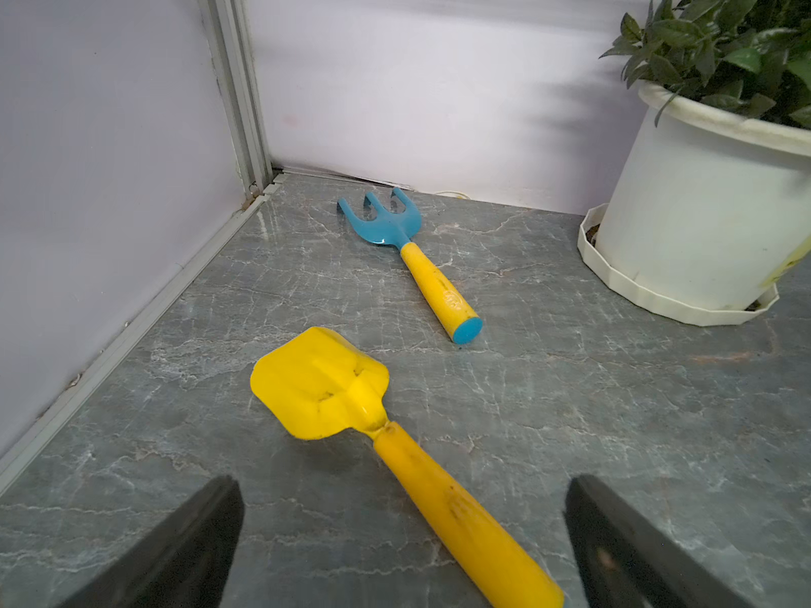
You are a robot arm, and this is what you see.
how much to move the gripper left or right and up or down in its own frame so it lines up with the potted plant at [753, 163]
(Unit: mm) To center the potted plant at [753, 163] on the tool axis, the gripper moves 216 mm to the right and 64 mm up.
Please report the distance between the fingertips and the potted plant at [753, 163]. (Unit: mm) 274 mm.
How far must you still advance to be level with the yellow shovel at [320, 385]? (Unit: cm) 9.5 cm ahead.
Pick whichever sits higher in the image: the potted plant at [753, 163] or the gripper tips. In the image, the potted plant at [753, 163] appears higher than the gripper tips.
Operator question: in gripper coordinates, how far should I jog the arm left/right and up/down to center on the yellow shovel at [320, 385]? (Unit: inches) Move the gripper 1.8 in to the left and 1.7 in down.
